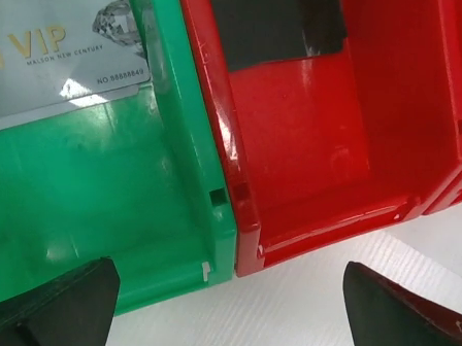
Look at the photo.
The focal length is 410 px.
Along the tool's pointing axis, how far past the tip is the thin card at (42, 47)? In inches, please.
4.5 inches
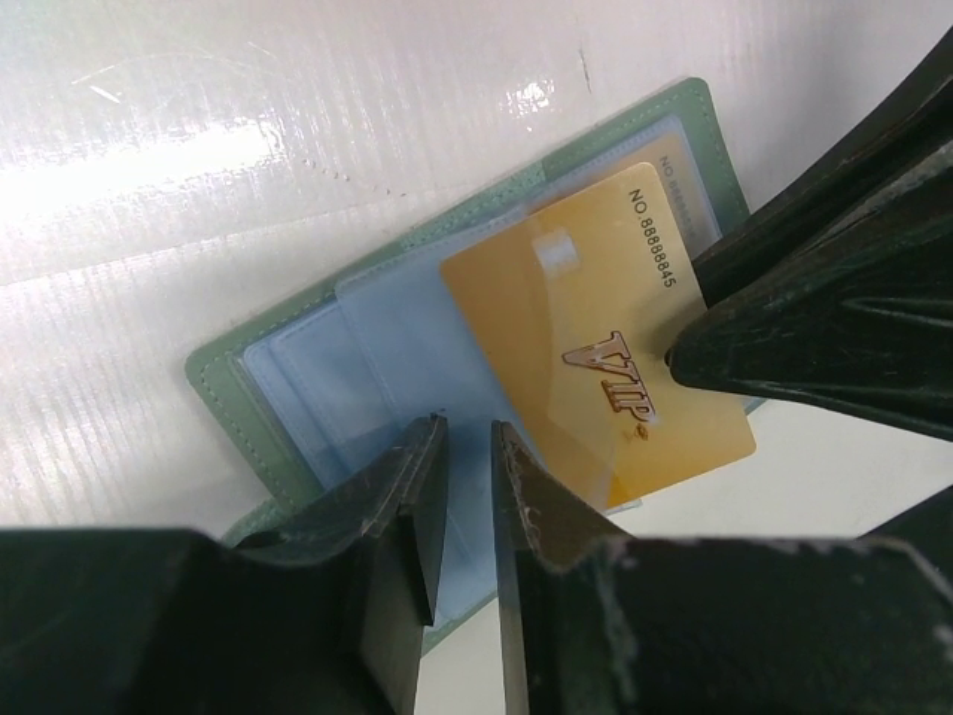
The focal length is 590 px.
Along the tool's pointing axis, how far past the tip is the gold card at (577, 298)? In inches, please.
0.9 inches
